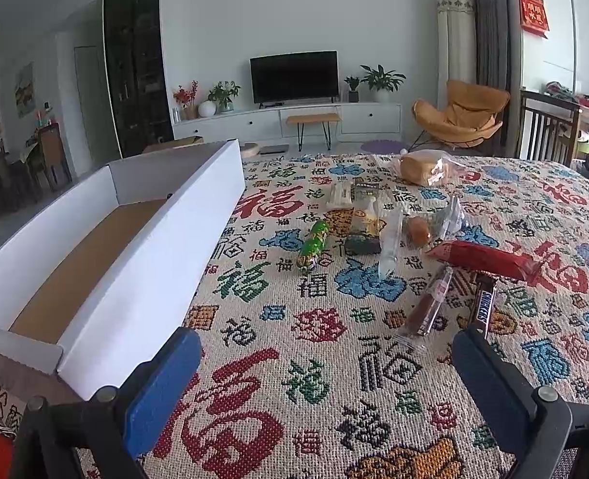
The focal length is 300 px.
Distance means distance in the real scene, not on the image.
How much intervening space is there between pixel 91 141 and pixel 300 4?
3.128m

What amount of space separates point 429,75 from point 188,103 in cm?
254.4

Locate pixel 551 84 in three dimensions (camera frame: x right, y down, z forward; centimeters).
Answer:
(216.0, -137.7, 157.8)

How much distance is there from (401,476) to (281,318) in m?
0.174

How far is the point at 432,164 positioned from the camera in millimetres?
472

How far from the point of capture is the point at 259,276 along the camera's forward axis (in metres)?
0.331

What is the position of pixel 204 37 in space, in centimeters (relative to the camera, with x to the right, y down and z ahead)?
(-100.0, -209.0, 249.2)

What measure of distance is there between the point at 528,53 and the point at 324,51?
6.311 feet

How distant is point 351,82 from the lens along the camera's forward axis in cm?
262.3

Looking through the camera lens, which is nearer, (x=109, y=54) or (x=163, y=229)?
(x=163, y=229)

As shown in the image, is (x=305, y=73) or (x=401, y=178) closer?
(x=401, y=178)

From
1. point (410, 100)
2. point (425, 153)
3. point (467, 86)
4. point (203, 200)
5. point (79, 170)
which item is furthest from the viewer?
point (79, 170)

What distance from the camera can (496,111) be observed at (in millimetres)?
1856

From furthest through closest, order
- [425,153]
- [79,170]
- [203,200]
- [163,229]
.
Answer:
[79,170]
[425,153]
[203,200]
[163,229]

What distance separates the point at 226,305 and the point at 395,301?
0.169 meters

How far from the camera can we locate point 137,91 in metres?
2.691

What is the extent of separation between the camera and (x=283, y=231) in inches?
16.18

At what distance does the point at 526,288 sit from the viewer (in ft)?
0.817

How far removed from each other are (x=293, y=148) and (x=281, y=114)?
1.181ft

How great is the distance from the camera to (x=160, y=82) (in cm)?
263.4

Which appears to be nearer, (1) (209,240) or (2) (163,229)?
(2) (163,229)

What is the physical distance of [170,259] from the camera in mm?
261

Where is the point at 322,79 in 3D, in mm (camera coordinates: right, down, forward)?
(240, -1581, 2641)
